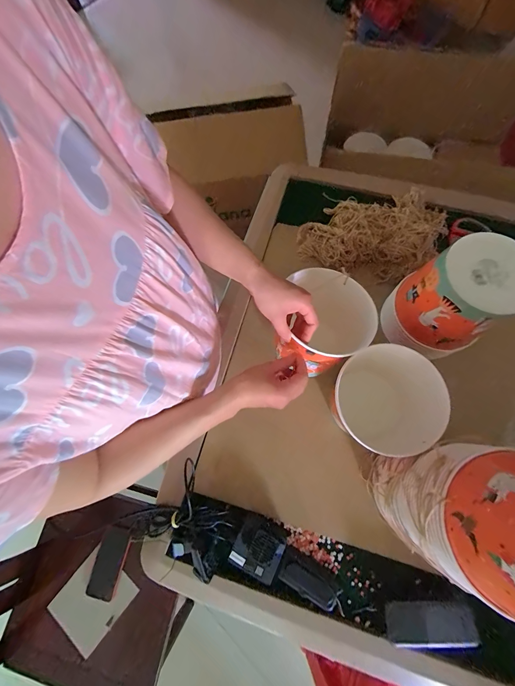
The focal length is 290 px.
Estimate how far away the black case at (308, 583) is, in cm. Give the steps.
Edges: (282, 560), (339, 604)
Real span ≈ 12.0 cm
Apparent span = √((339 − 282)² + (604 − 560)²) = 72 px
Depth = focal length × real span / apparent span = 290 × 12.0 / 72 = 48.3 cm
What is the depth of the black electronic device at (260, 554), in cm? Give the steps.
Edges: (264, 518), (239, 570)
Real span ≈ 9.6 cm
Apparent span = √((264 − 239)² + (570 − 518)²) = 58 px
Depth = focal length × real span / apparent span = 290 × 9.6 / 58 = 48.0 cm
